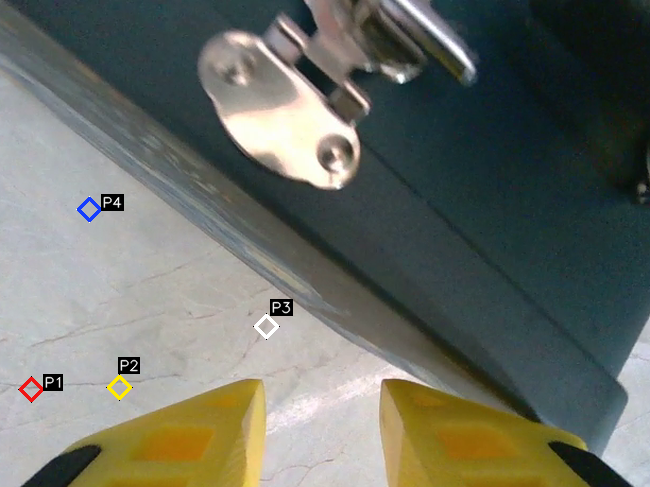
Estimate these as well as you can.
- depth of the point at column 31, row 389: 156 mm
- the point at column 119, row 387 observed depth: 166 mm
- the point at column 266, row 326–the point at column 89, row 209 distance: 86 mm
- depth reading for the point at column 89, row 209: 159 mm
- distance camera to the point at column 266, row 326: 184 mm
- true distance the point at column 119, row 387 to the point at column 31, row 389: 31 mm
